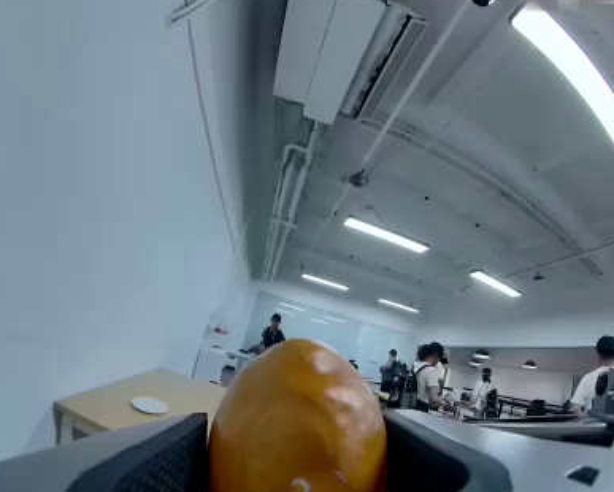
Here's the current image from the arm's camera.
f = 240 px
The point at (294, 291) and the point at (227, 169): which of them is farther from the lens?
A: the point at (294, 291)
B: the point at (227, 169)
A

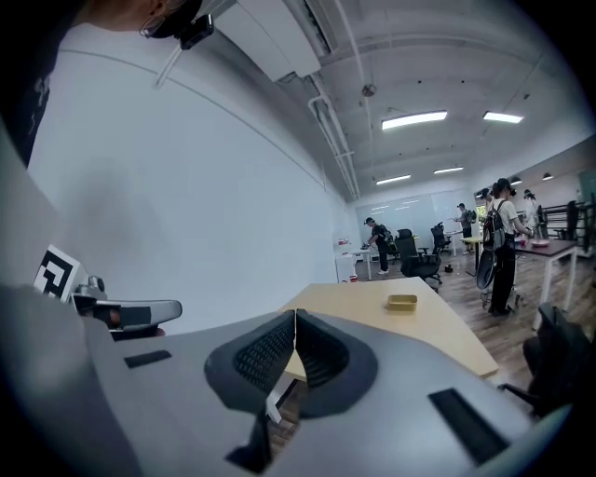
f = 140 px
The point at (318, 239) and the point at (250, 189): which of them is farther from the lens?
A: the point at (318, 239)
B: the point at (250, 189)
A

